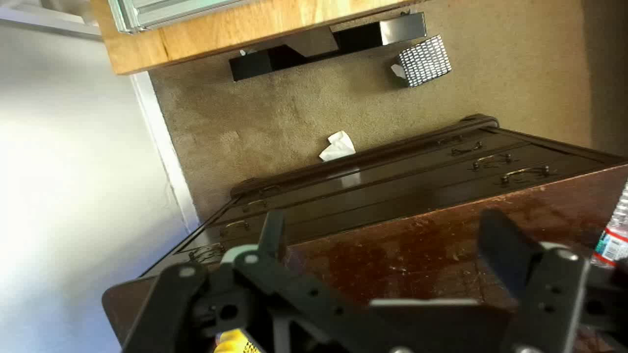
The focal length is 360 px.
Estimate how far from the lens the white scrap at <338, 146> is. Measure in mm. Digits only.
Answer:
1281
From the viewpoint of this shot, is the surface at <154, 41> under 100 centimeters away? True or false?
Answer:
True.
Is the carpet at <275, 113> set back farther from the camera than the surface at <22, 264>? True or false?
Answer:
True.
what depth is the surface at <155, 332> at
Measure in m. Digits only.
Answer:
0.085
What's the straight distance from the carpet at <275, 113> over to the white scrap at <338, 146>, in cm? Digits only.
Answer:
26.1
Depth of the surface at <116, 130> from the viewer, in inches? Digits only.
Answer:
44.4
